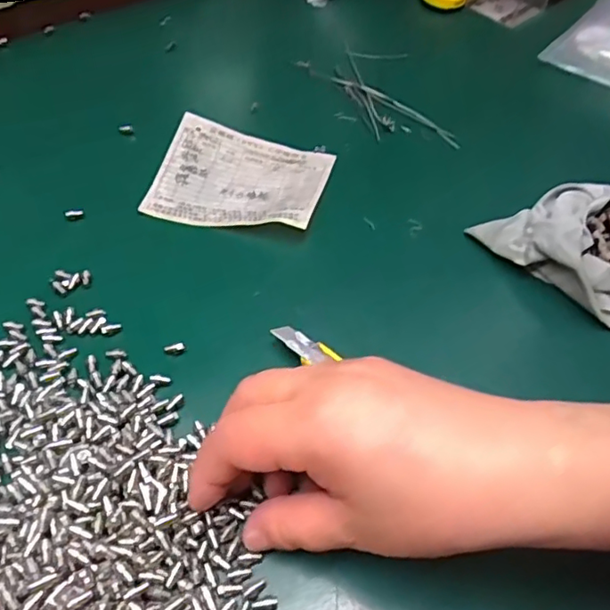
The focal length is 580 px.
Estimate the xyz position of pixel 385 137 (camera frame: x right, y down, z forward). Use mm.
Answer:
(59, -123, 427)

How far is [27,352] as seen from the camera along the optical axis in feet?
0.974

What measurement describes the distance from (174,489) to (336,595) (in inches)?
3.11

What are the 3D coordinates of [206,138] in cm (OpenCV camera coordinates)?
(-6.8, -11.5, 40.3)

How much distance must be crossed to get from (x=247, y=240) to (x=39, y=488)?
17.3 cm

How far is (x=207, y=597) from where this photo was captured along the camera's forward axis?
229 mm

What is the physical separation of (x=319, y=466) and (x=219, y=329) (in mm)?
131

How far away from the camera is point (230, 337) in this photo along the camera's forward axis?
309 millimetres

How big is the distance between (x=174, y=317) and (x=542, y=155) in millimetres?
427

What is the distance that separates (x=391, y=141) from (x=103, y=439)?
0.289m

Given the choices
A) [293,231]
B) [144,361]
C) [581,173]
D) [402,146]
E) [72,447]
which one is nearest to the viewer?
[72,447]

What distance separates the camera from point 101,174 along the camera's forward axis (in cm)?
39.1

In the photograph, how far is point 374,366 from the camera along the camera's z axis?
0.221m

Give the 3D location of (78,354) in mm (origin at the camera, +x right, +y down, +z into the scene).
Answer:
(-116, 25, 299)

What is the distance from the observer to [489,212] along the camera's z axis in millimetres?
659

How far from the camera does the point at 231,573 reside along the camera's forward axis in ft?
0.764

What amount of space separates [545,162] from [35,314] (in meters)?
0.488

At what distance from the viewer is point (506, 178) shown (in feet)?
2.031

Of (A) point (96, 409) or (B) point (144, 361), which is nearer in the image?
(A) point (96, 409)

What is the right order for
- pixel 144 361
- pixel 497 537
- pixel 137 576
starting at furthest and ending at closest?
1. pixel 144 361
2. pixel 137 576
3. pixel 497 537

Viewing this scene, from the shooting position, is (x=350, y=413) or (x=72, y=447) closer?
(x=350, y=413)

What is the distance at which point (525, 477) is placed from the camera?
0.191 m

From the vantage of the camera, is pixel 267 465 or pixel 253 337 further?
pixel 253 337
